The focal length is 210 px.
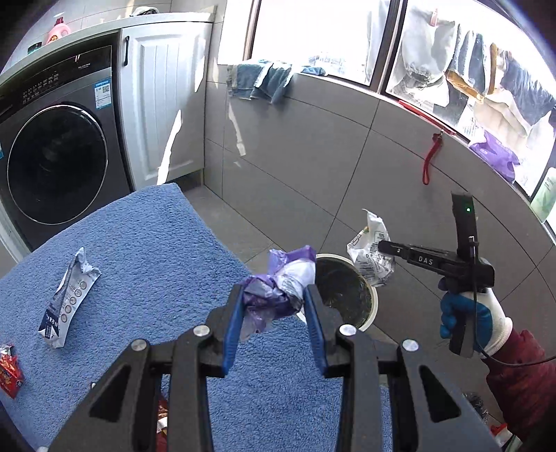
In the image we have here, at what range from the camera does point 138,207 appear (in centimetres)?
31.8

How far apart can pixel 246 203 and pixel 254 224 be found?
0.107 m

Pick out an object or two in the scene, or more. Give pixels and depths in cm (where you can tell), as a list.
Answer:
- pink bottle [58, 31]
- crumpled purple wrapper [278, 284]: 11.2 cm
- dark front-loading washing machine [57, 160]
- white cabinet door [163, 104]: 69.3 cm
- blue towel [156, 243]: 27.6 cm

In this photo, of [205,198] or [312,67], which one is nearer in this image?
[312,67]

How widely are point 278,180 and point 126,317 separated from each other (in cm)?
66.9

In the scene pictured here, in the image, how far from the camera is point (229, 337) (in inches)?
2.92

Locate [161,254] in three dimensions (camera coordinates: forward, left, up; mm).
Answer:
(265, 157, -28)

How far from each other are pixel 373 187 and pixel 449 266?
386mm

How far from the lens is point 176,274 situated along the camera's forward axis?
25.0cm

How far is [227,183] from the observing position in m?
1.018

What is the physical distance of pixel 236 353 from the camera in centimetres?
19.8

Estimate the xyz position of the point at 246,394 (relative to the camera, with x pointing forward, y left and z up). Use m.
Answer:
(0.169, 0.029, -0.160)

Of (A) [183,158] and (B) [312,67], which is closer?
(B) [312,67]

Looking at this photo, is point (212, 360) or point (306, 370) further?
point (306, 370)

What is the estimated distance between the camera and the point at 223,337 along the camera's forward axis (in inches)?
2.83

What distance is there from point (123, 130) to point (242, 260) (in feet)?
2.478

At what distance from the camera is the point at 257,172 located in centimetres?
82.2

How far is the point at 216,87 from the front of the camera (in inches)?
29.33
